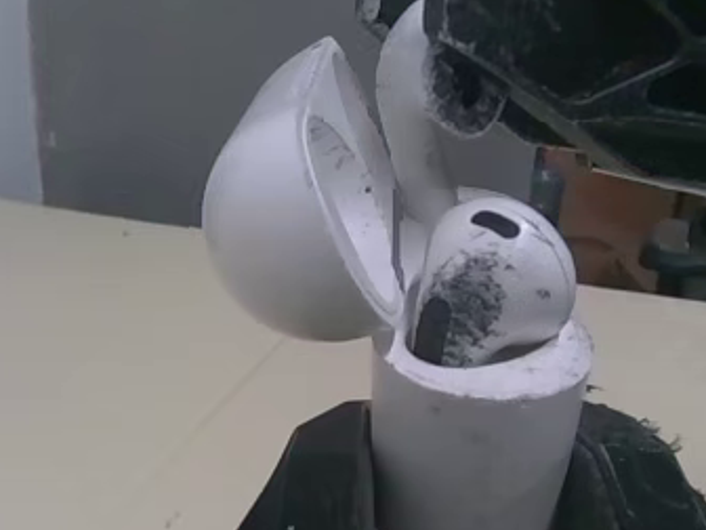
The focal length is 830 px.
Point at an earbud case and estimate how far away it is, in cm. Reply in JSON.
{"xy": [475, 465], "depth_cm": 7.3}
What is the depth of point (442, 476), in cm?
7.4
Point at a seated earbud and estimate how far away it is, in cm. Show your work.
Position in the image: (490, 284)
Opposite edges: (475, 364), (522, 205)
Apparent span = √((522 − 475)² + (364 − 205)²) = 166 px
Real span ≈ 1.5 cm
Depth = focal length × real span / apparent span = 830 × 1.5 / 166 = 7.5 cm
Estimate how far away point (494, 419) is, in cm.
7.0
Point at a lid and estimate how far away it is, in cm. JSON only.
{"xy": [286, 202], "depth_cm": 7.0}
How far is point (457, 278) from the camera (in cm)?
7.0
